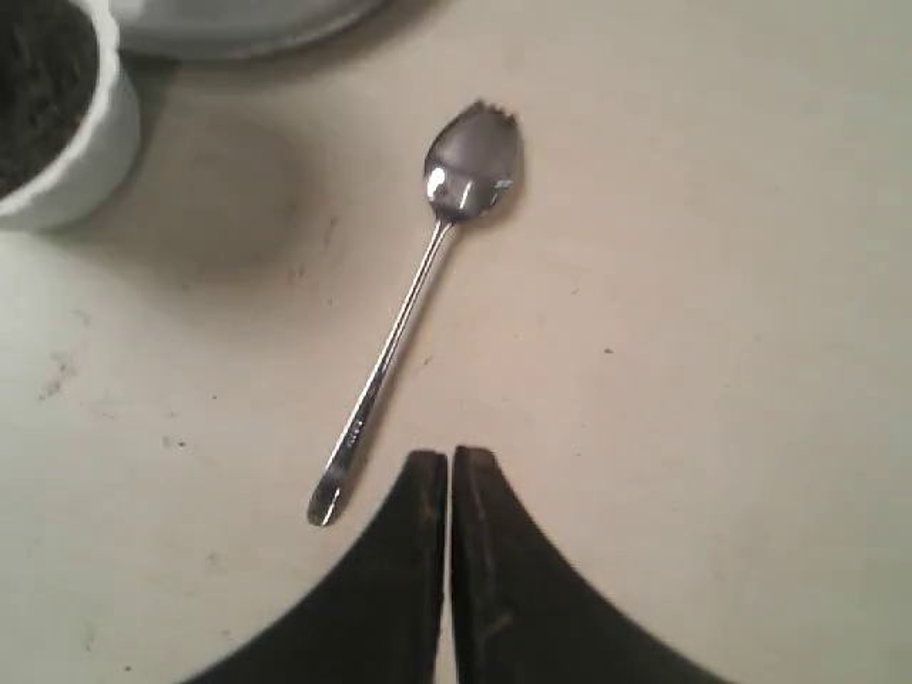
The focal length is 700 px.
Prompt: Would a small rightward step of the gripper, as seen by the wrist camera, shrink its side-to-side gap to the crumbly soil located at (49, 46)?
Response: No.

Prompt: Counting pixel columns from the left edge, does the plate located at (175, 29) come after the middle column?
Response: No.

